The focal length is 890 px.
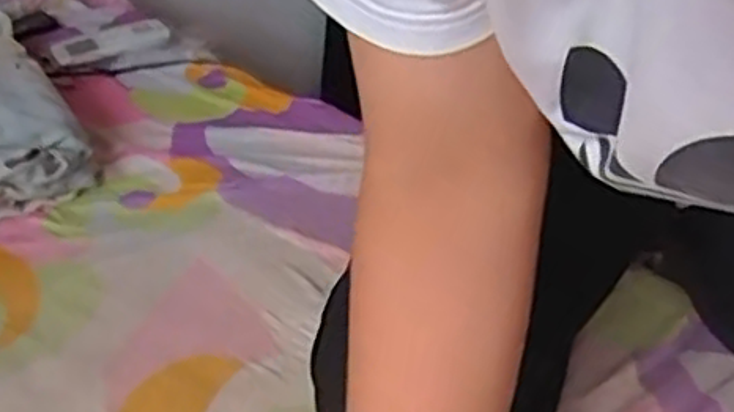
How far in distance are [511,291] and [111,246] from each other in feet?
1.760

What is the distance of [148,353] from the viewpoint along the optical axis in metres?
0.738

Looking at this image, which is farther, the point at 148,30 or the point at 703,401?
the point at 148,30

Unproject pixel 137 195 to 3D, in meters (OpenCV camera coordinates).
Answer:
(-0.242, -0.011, 0.926)

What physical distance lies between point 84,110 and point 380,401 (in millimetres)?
764

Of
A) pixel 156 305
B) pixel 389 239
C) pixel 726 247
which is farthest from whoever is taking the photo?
pixel 156 305

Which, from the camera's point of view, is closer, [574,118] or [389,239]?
[574,118]

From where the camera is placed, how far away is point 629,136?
0.335 metres

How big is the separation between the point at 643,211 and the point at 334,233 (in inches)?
12.69

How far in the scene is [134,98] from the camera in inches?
44.21

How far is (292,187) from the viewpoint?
936 millimetres

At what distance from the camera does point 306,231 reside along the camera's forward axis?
35.27 inches

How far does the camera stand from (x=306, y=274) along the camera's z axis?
0.819 m

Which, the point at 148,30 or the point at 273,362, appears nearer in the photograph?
the point at 273,362

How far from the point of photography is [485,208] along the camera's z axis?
0.412 m

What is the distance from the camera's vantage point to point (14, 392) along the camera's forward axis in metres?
0.685

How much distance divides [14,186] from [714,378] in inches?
25.48

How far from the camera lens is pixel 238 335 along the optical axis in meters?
0.758

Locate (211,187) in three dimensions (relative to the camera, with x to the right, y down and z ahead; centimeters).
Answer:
(-16.3, -1.9, 92.8)

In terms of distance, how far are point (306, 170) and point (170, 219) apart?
15.8 centimetres

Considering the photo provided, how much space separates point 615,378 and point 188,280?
0.375m

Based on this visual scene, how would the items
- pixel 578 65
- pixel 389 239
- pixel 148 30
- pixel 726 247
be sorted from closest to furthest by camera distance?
pixel 578 65 → pixel 389 239 → pixel 726 247 → pixel 148 30

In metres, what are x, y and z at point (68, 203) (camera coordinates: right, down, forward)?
(-0.310, -0.002, 0.905)
